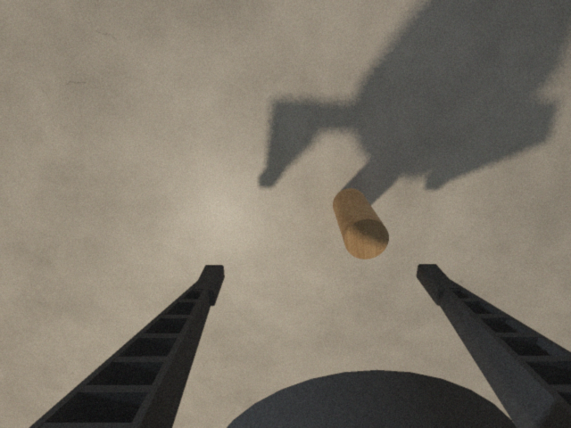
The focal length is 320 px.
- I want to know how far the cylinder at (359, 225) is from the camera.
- 167 millimeters
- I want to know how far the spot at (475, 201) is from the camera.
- 222 millimeters
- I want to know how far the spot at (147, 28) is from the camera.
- 193 millimeters
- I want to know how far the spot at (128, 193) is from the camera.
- 229 millimeters
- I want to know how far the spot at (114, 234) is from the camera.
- 241 millimeters
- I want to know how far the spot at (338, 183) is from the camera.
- 221 millimeters
